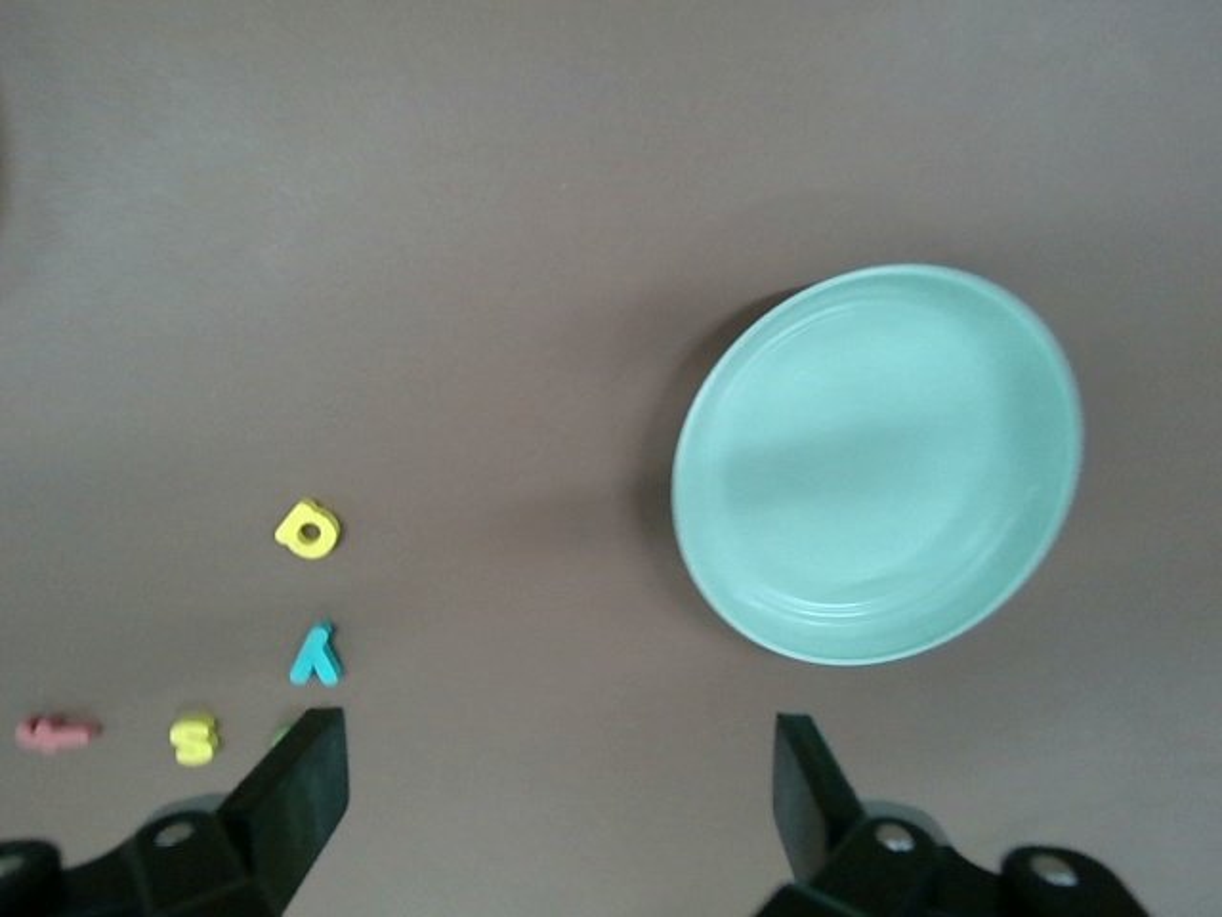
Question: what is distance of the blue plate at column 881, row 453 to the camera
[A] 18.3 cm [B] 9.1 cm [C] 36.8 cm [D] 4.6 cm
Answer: C

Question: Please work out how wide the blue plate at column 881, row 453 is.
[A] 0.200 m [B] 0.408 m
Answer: A

